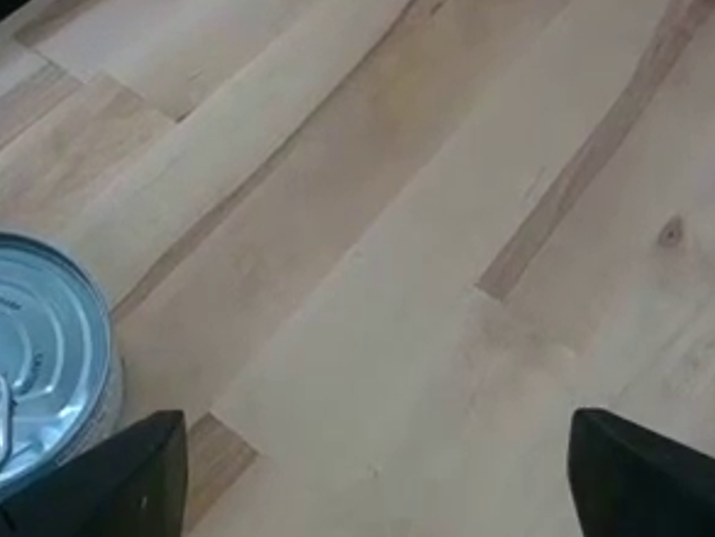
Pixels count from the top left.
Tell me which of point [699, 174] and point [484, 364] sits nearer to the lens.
Point [484, 364]
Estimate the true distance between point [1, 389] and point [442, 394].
About 138 mm
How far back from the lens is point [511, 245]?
About 299 mm
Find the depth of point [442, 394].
About 265 mm
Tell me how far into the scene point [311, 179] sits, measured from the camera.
About 305 mm
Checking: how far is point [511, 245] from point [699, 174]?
About 89 mm
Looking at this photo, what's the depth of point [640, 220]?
About 311 mm
